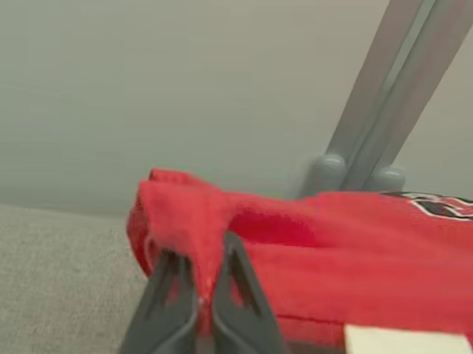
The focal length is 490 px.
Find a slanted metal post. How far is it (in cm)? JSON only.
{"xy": [426, 28], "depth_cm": 44.2}
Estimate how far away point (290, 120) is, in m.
0.518
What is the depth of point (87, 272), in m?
0.239
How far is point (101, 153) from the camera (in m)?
0.557
